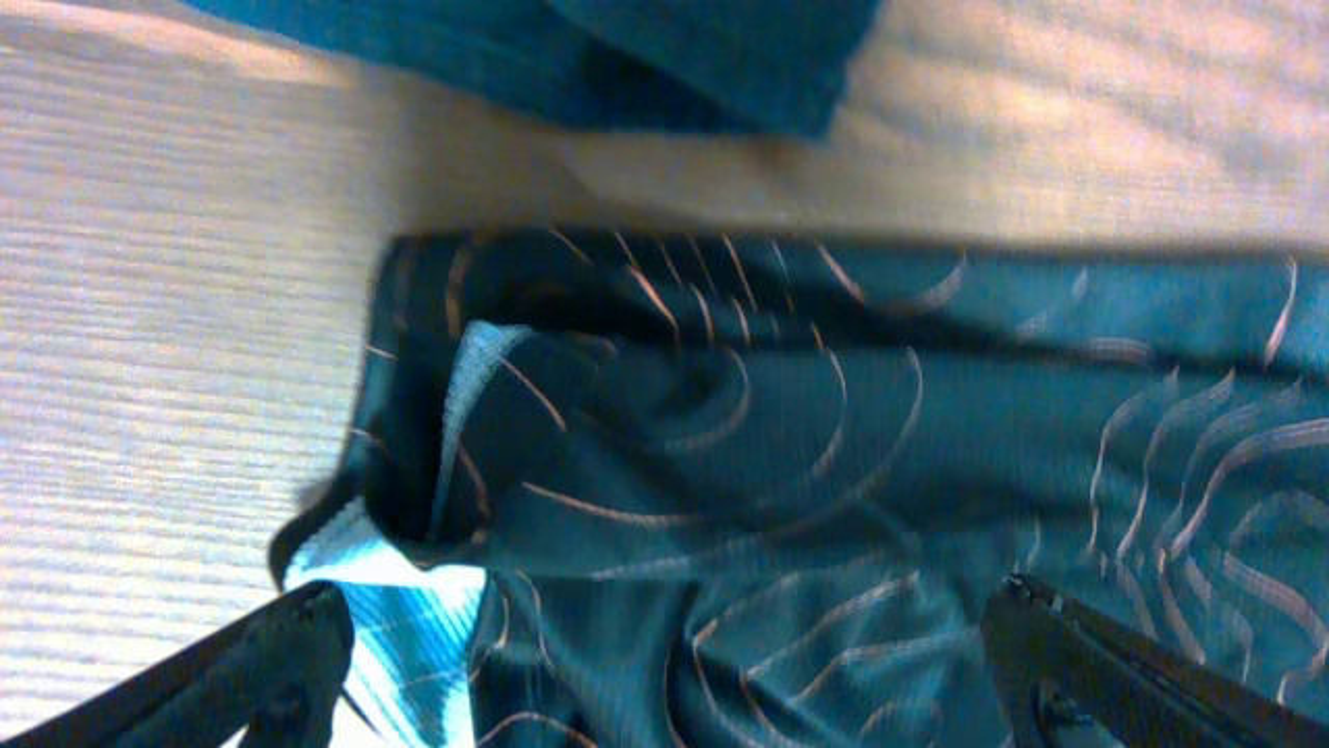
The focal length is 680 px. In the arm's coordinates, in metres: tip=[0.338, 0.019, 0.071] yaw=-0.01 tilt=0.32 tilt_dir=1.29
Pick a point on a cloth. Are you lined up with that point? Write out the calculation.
Cloth: at (721, 447)
Going straight down, the gripper lands at: (641, 477)
Error right in the image ~ 0.020 m
Error up in the image ~ 0.006 m
Image right, in the arm's axes = (cos(yaw), sin(yaw)) = (cos(-0.01), sin(-0.01)) = (1.000, -0.010)
Image up, in the arm's axes = (-sin(yaw), cos(yaw)) = (0.010, 1.000)
Move = error right * image right + error up * image up = 0.020 * (1.000, -0.010) + 0.006 * (0.010, 1.000) = (0.020, 0.006) m
Target = tip + move = (0.338, 0.019) + (0.020, 0.006) = (0.358, 0.025) m
Length of the move = sqrt(0.020**2 + 0.006**2) = 0.021 m
Lined up (within 0.02 m)? 0.021 >= 0.02, so no
